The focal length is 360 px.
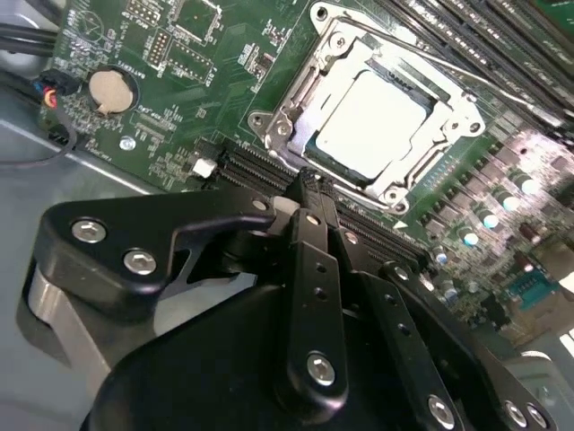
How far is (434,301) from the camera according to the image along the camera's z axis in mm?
109

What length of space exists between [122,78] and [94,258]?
0.416 feet

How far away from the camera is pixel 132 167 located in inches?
7.60

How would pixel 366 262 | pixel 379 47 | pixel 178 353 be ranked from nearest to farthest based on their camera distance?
pixel 178 353, pixel 366 262, pixel 379 47

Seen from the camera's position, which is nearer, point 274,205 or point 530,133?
point 274,205

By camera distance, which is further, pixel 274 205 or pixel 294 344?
pixel 274 205

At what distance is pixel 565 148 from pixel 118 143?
232mm

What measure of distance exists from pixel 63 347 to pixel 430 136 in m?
0.17

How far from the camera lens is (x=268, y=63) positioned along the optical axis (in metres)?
0.16

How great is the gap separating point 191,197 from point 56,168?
0.12m

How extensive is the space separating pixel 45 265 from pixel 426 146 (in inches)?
6.54

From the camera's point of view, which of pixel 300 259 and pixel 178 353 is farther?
pixel 300 259

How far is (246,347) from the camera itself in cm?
6.8

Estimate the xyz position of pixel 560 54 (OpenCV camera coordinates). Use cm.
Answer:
(12.3, -7.1, 15.7)

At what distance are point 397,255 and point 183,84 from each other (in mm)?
155

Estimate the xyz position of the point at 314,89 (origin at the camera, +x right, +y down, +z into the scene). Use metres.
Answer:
(0.013, -0.057, 0.163)

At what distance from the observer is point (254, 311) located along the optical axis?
0.252 feet

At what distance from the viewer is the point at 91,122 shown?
0.18 meters

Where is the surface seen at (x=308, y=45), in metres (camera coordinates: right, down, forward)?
(0.010, -0.076, 0.159)

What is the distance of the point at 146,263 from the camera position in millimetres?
70

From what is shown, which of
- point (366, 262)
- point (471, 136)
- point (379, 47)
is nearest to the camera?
point (366, 262)

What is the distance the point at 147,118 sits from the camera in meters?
0.18

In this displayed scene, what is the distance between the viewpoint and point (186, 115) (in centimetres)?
17.7
